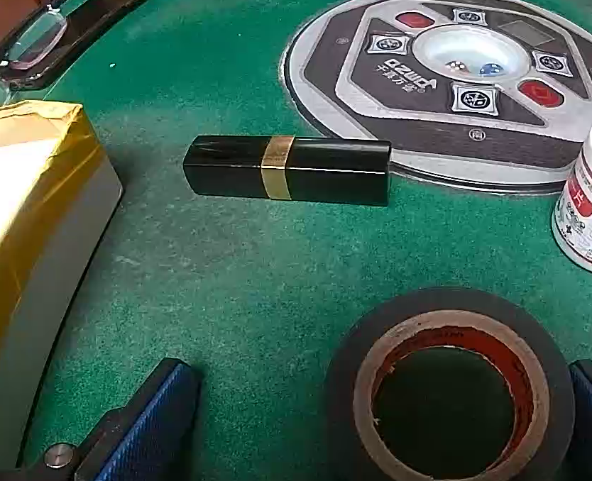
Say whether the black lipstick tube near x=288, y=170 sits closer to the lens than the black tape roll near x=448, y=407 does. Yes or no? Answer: no
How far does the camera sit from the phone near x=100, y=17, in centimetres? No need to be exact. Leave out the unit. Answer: 29
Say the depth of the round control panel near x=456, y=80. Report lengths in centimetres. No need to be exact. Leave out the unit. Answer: 18
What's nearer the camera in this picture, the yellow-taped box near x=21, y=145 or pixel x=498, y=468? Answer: pixel x=498, y=468
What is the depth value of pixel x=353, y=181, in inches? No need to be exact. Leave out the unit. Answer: 5
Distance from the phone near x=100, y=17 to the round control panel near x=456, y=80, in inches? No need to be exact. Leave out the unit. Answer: 11
